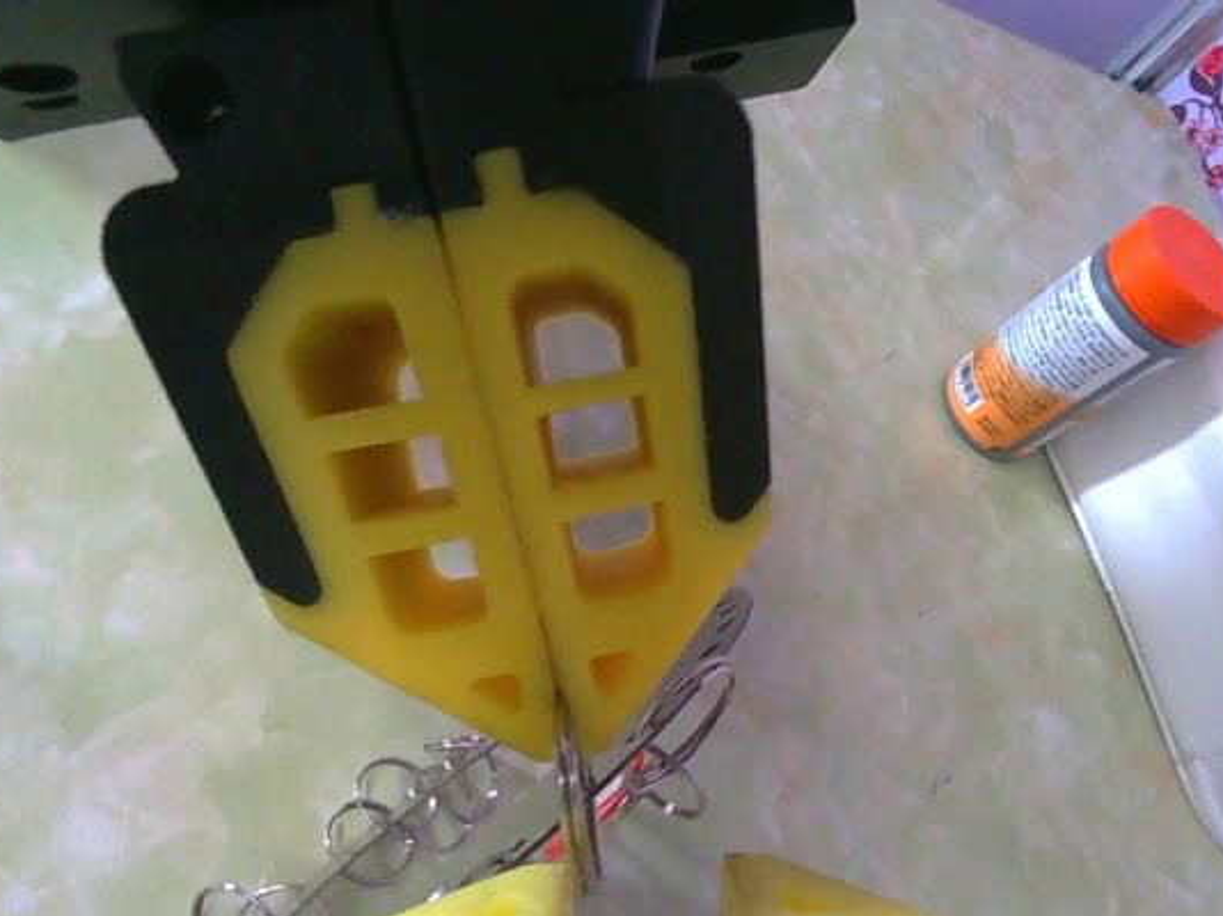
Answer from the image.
- gripper aperture needed for the orange-capped bottle at pixel (1162, 287)?
(1) 47 millimeters (2) 30 millimeters
- 1
- What's the range from the camera to the orange-capped bottle at pixel (1162, 287)?
(1) 314 millimeters (2) 178 millimeters (3) 57 millimeters (4) 100 millimeters
- 1
